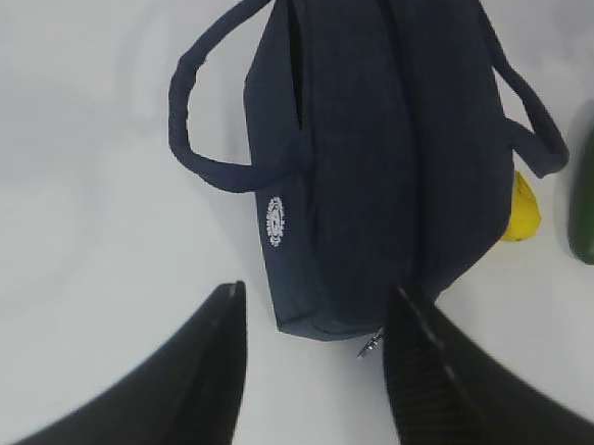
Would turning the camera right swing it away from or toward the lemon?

toward

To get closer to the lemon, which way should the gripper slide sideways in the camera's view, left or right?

right

